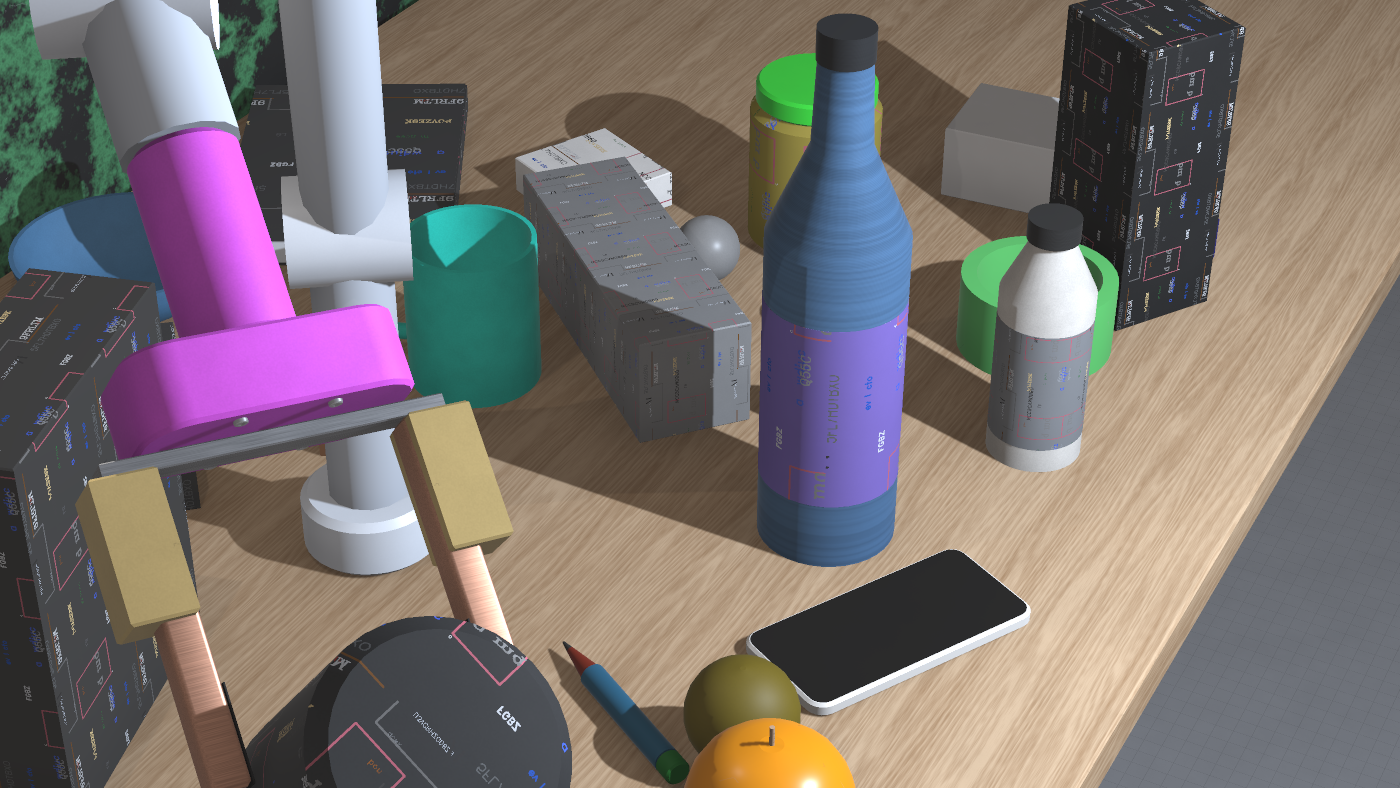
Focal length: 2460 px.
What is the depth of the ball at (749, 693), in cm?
116.4
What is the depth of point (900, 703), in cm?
123.3
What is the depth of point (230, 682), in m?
1.242
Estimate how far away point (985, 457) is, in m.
1.410
